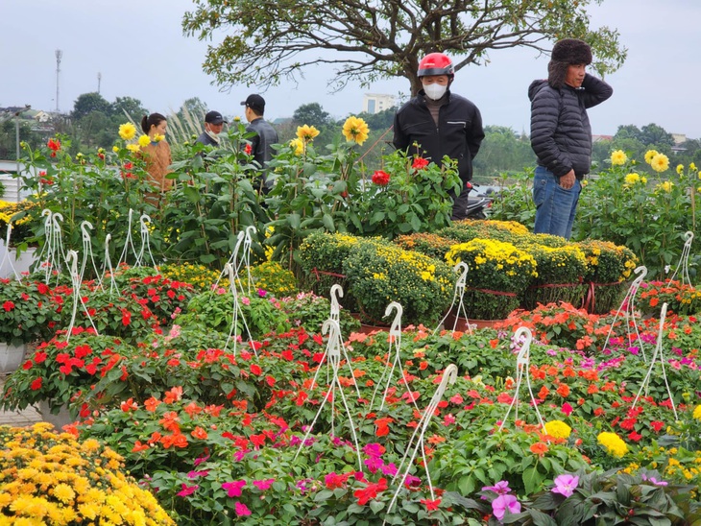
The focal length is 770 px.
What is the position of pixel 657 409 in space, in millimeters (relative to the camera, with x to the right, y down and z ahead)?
(1268, 605, 3170)

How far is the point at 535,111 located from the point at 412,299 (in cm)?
243

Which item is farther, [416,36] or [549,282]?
[416,36]

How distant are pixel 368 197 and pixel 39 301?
2.78 metres

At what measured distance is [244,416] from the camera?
114 inches

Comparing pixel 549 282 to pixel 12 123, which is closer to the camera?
pixel 549 282

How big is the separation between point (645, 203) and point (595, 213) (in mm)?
485

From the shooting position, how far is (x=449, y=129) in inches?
261

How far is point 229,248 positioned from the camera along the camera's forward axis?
5750 mm

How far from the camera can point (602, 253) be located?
598cm

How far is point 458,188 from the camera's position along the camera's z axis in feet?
20.6

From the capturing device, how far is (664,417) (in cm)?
309

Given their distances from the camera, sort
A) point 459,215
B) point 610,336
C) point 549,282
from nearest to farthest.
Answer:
point 610,336
point 549,282
point 459,215

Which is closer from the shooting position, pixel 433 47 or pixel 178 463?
pixel 178 463

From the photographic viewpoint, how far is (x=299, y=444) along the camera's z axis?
8.86 feet

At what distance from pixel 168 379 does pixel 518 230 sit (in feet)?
14.0

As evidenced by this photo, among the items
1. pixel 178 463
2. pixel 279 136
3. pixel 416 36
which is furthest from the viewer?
pixel 416 36

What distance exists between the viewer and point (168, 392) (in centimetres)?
294

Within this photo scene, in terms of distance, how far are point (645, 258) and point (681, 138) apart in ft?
6.84

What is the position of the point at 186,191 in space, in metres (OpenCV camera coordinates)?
(-1.23, -0.54, 5.77)

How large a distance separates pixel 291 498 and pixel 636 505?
95 cm

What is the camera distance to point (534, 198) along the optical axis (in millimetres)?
6672

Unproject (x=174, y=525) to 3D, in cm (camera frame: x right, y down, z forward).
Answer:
(-44, 65, 191)
